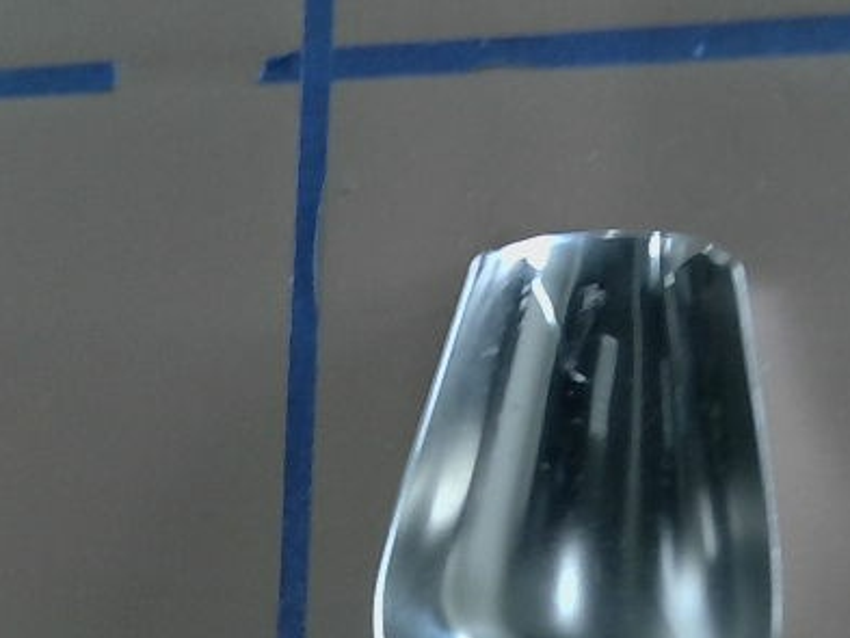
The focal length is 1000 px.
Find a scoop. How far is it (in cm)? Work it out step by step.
Pixel: (576, 604)
Edge pixels: (375, 607), (779, 607)
Size in the image = 779 - 375 = 404 px
Physical size ≈ 10.5 cm
Depth = focal length × physical size / size in the image = 1000 × 10.5 / 404 = 26.0 cm
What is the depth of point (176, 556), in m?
0.32
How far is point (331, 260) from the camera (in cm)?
29.9
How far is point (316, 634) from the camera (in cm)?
30.4
